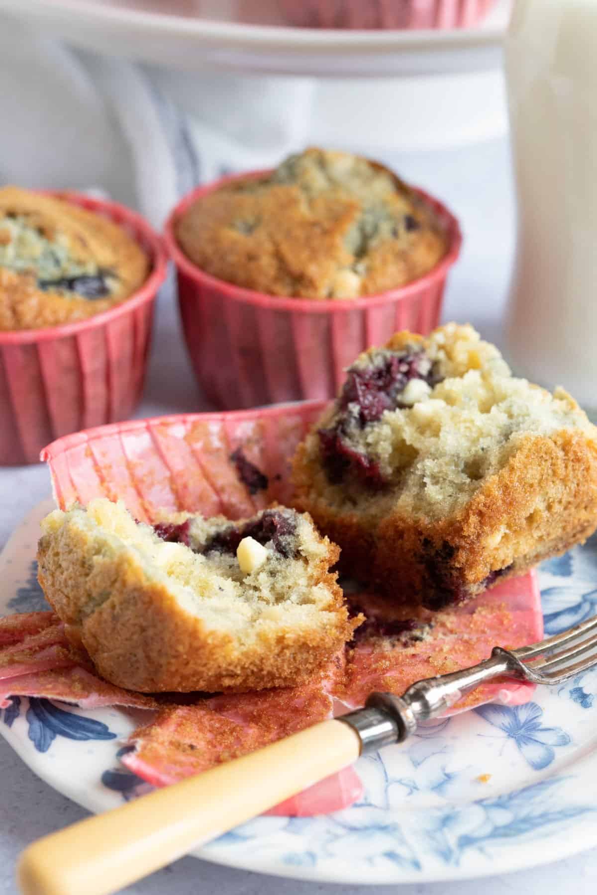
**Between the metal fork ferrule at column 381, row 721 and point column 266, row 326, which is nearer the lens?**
The metal fork ferrule at column 381, row 721.

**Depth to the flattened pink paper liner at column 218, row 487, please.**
About 30.9 centimeters.

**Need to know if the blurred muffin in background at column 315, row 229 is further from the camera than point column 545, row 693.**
Yes.

